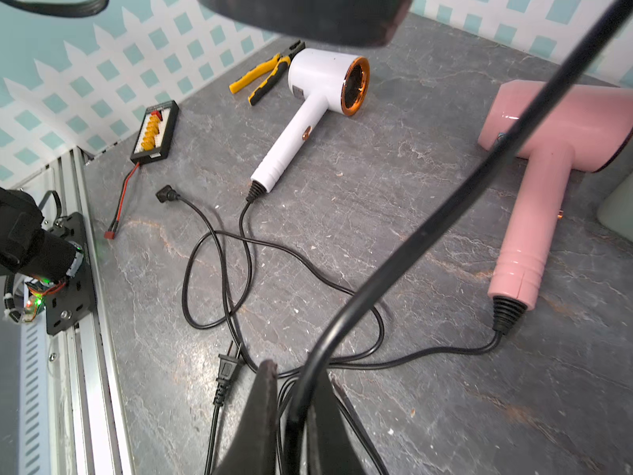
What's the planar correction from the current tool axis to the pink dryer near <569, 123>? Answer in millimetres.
It's 279 mm right and 59 mm up in the gripper's frame.
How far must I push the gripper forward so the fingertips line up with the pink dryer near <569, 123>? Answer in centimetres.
It's 21.8 cm.
